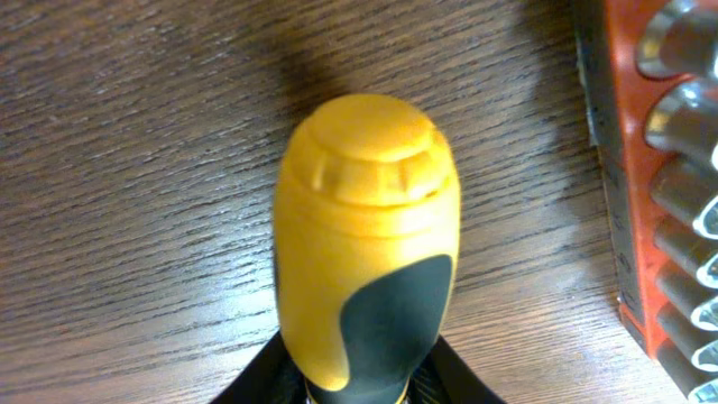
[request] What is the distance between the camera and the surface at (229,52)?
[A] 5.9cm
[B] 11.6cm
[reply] [A] 5.9cm
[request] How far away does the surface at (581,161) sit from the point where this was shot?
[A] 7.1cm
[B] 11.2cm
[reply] [A] 7.1cm
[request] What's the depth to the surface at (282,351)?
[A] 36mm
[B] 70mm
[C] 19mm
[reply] [B] 70mm
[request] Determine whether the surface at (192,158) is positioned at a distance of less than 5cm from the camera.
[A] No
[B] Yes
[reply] [A] No
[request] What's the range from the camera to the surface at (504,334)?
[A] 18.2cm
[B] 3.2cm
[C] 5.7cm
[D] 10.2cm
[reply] [D] 10.2cm
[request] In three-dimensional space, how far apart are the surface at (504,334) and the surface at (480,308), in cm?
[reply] 1.5cm
